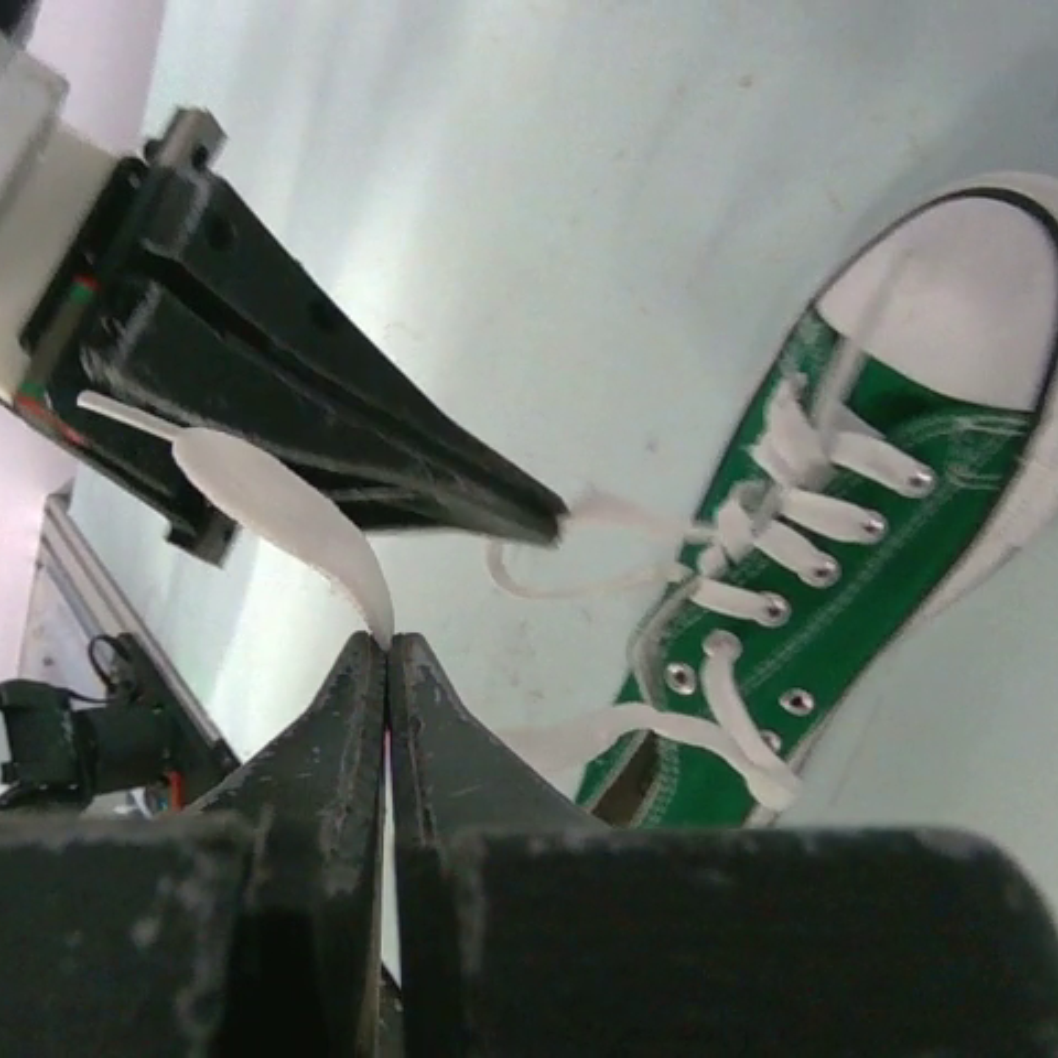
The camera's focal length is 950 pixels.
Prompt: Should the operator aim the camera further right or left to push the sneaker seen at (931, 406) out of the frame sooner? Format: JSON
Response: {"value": "left"}

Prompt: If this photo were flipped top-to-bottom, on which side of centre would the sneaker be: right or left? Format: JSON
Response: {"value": "right"}

